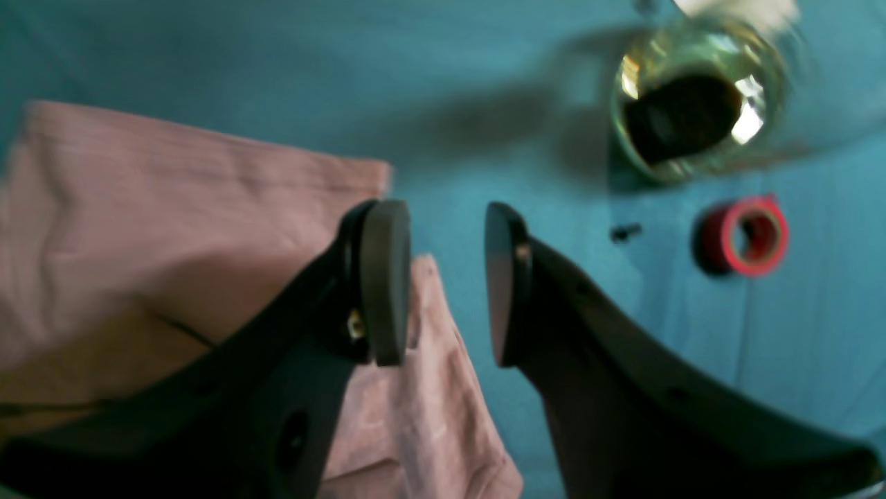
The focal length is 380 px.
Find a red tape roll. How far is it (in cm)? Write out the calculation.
Position in the image: (752, 215)
Opposite edges: (704, 253), (787, 225)
Apparent size = sqrt((787 - 704)^2 + (253 - 225)^2) = 88 px
Actual size ≈ 5.7 cm
Depth = focal length * actual size / apparent size = 380 * 5.7 / 88 = 24.6 cm
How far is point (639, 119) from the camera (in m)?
0.208
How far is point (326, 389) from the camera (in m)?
0.081
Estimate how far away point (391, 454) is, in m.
0.196
